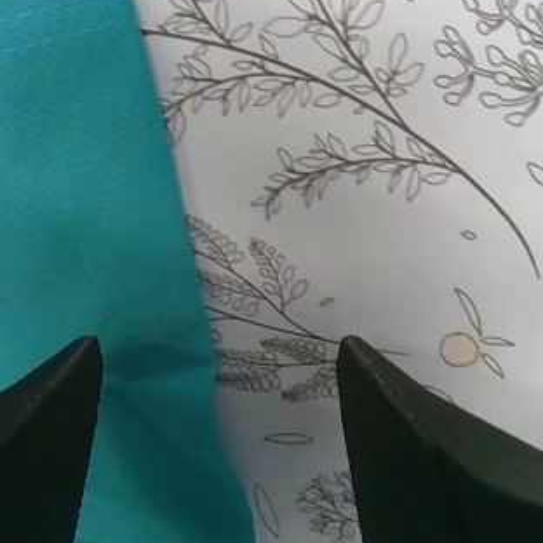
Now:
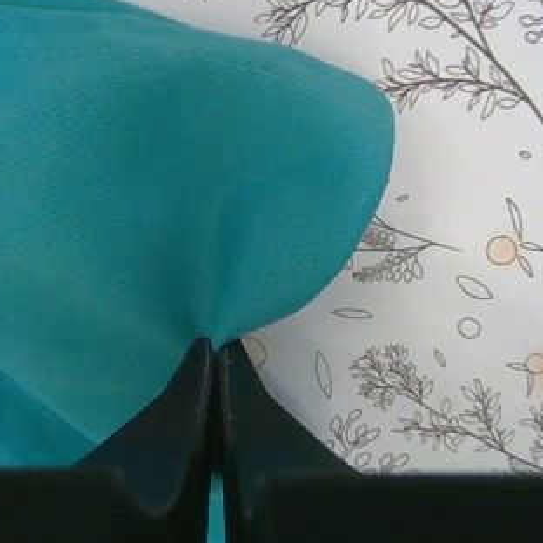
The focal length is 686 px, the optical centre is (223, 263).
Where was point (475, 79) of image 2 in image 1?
[392, 156]
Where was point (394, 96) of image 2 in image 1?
[297, 188]
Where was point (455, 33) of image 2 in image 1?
[358, 108]
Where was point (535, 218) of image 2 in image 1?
[494, 307]
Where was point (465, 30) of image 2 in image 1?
[370, 103]
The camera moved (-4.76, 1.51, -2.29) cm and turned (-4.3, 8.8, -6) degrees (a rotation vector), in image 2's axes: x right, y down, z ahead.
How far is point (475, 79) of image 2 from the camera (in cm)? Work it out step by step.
In image 1: (392, 156)
Lens distortion: small
Corrected for the turn = (392, 156) rotated by (4.3, -8.8, 6) degrees = (298, 119)
Parallax in x = 298 − 475 = -177 px
Pixels from centre = 298 − 223 = 75 px
Depth = (focal length × move right − pixels from centre × move ahead) / parallax = (686 × (-4.76) − 75 × (-2.29)) / (-177) = (-3265.36 − (-171.75)) / (-177) = -3093.61 / (-177) = 17.5 cm
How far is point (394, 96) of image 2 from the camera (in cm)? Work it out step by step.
In image 1: (297, 188)
Lens distortion: small
Corrected for the turn = (297, 188) rotated by (4.3, -8.8, 6) degrees = (202, 139)
Parallax in x = 202 − 394 = -192 px
Pixels from centre = 202 − 223 = -21 px
Depth = (focal length × move right − pixels from centre × move ahead) / parallax = (686 × (-4.76) − (-21) × (-2.29)) / (-192) = (-3265.36 − 48.09) / (-192) = -3313.45 / (-192) = 17.3 cm
